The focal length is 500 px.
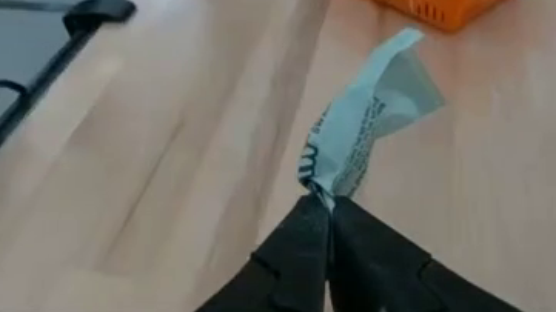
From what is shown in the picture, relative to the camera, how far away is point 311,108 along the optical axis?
31.1 centimetres

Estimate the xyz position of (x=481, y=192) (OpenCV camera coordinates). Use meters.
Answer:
(0.104, 0.019, 0.256)

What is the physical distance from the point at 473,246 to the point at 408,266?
180 mm

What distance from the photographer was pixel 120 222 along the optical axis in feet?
0.87

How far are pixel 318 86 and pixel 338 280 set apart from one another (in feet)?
0.80

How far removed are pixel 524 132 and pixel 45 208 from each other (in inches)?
10.68

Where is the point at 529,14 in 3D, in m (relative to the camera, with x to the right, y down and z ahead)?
(0.184, -0.104, 0.360)

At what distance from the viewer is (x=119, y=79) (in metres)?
0.35

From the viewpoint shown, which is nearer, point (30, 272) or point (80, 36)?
point (30, 272)

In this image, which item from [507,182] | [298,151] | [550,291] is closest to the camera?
[550,291]

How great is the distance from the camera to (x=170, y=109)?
1.065 ft

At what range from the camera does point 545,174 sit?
26.0cm

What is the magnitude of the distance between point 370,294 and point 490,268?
17.8 cm

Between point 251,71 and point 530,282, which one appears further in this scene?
point 251,71

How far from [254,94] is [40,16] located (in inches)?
81.49

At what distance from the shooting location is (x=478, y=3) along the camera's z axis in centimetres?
34.3

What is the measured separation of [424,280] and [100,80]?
1.076ft

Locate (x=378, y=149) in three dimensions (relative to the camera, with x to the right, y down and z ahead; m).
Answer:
(0.057, -0.004, 0.283)

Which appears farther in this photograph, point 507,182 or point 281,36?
point 281,36

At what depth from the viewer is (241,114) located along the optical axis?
31.4 centimetres

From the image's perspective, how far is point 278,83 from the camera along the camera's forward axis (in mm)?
331

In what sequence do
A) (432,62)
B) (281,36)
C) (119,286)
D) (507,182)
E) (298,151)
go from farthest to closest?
1. (281,36)
2. (432,62)
3. (298,151)
4. (507,182)
5. (119,286)

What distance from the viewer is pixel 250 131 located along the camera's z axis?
0.996 feet
